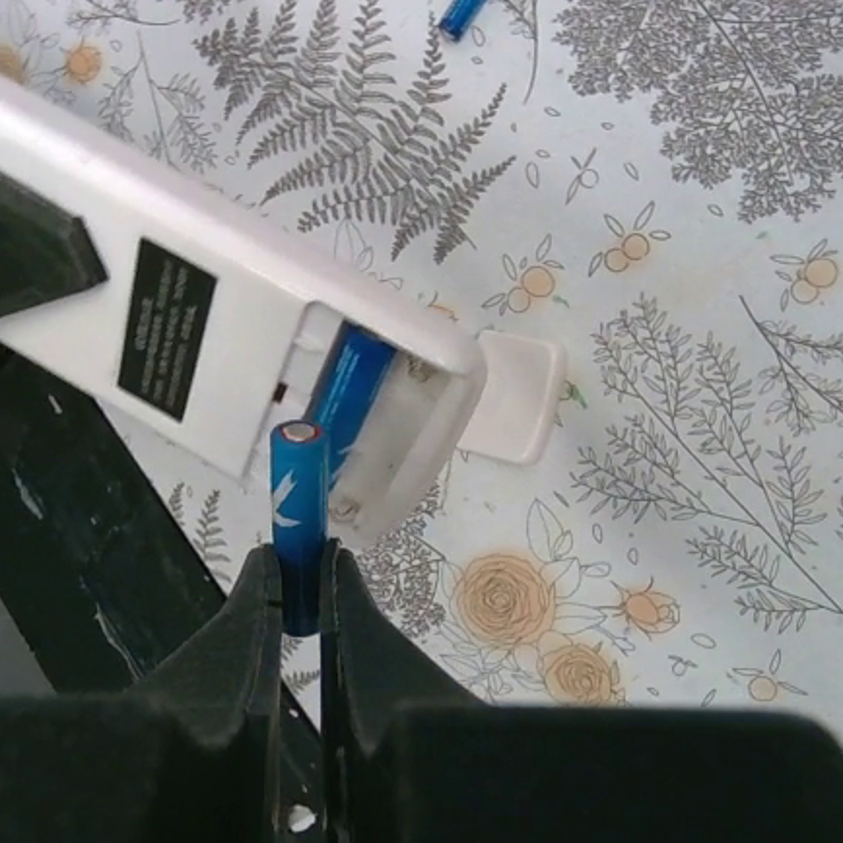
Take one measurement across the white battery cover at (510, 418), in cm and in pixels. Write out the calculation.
Real size: about 4.9 cm
Opposite edges: (502, 462), (526, 338)
Size in pixels = sqrt((526 - 502)^2 + (462 - 338)^2) = 126 px
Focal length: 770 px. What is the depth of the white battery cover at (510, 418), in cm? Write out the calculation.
Distance from the camera = focal length * real size / size in pixels = 770 * 4.9 / 126 = 29.9 cm
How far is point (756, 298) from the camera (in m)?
0.267
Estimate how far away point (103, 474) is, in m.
0.387
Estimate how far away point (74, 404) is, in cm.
39.1
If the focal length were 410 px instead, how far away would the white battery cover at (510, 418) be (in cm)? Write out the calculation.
Distance from the camera = focal length * real size / size in pixels = 410 * 4.9 / 126 = 15.9 cm
